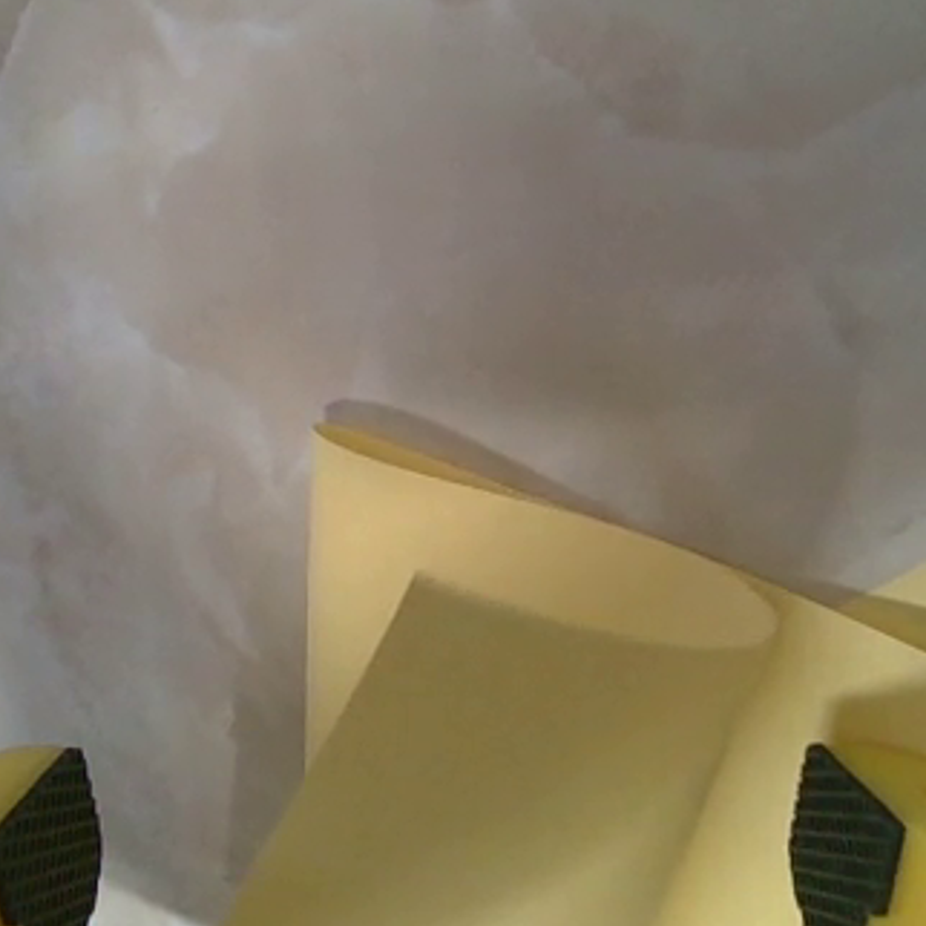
Aligning with the paper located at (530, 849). Lateral correction? Vertical correction?
A. right by 0.8 cm / up by 2.2 cm
B. right by 0.8 cm / down by 2.2 cm
=> B. right by 0.8 cm / down by 2.2 cm
Advance the TCP 3 cm along its approach direction: would it remain short of the paper?
A. No
B. Yes
=> A. No
